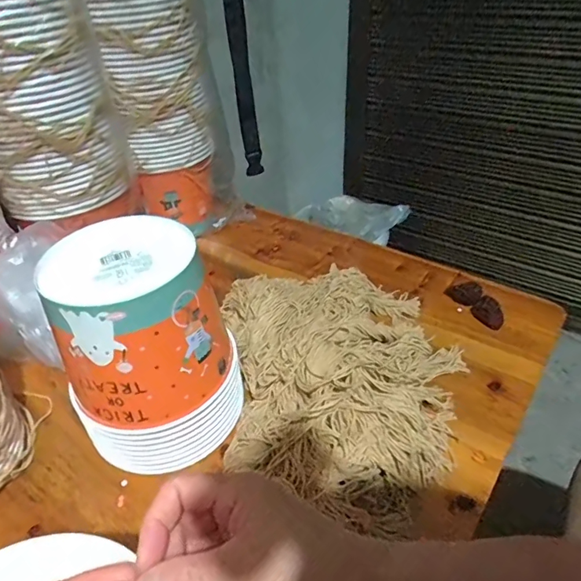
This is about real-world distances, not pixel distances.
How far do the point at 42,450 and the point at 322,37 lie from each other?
1426 mm

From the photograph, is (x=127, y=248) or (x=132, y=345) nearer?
(x=132, y=345)

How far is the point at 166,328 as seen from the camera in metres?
0.36

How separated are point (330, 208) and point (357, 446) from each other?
1.08 meters

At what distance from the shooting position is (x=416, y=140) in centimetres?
131.5

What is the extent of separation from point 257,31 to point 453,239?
917mm

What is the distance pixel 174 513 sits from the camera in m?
0.24

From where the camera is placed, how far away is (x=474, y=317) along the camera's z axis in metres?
0.57

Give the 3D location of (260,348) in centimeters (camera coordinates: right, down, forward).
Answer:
(-3.3, 6.4, 49.3)

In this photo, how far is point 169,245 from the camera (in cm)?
39.4

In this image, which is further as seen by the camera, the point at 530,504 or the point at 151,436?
the point at 530,504

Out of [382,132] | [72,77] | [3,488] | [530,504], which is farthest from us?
[382,132]

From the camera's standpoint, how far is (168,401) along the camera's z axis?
38.9 centimetres

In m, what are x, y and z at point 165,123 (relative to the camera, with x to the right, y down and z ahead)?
(-0.176, -0.236, 0.635)

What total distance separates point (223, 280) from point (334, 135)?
46.08 inches

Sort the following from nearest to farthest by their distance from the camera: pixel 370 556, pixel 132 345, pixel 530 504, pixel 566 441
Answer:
1. pixel 370 556
2. pixel 132 345
3. pixel 530 504
4. pixel 566 441

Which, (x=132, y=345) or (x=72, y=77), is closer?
(x=132, y=345)

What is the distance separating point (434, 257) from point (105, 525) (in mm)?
1485

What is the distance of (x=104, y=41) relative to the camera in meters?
0.56

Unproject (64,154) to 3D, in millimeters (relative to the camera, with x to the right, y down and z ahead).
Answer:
(-270, -162, 537)

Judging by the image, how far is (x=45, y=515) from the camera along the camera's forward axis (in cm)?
40.4

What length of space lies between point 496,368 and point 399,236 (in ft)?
4.06

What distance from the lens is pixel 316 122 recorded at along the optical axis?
166.6cm
